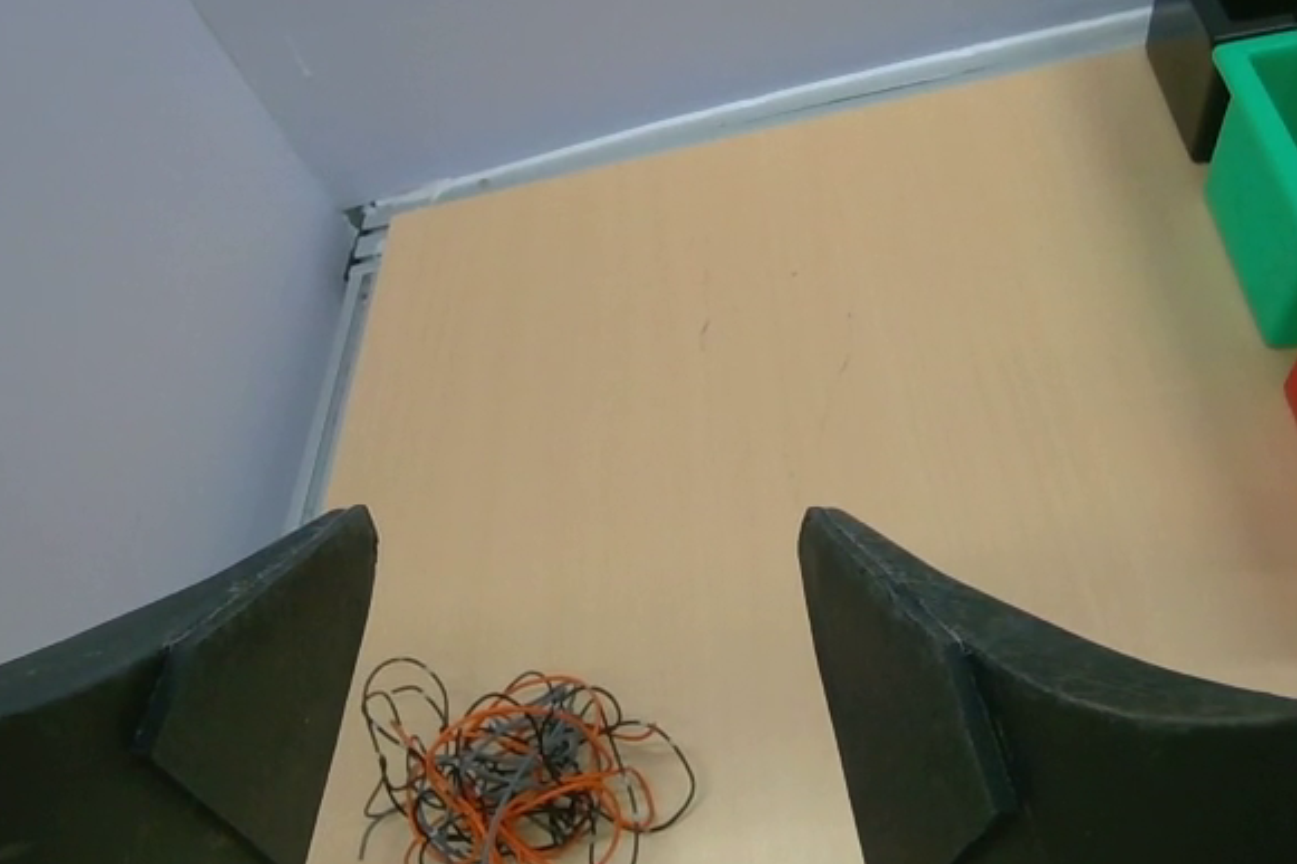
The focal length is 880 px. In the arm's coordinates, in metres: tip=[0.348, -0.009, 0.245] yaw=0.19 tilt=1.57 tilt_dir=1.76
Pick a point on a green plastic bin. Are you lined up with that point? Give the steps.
Green plastic bin: at (1266, 190)
Spot straight below the gripper: (780, 843)
Error right in the image: about 0.233 m
Error up in the image: about 0.211 m
Image right, in the arm's axes = (cos(yaw), sin(yaw)) = (cos(0.19), sin(0.19)) = (0.982, 0.189)
Image up, in the arm's axes = (-sin(yaw), cos(yaw)) = (-0.189, 0.982)
Move = error right * image right + error up * image up = 0.233 * (0.982, 0.189) + 0.211 * (-0.189, 0.982) = (0.189, 0.251) m
New position = tip + move = (0.348, -0.009) + (0.189, 0.251) = (0.537, 0.242) m
Distance to move = sqrt(0.189^2 + 0.251^2) = 0.314 m
Lined up (within 0.02 m)? 0.314 >= 0.02, so no
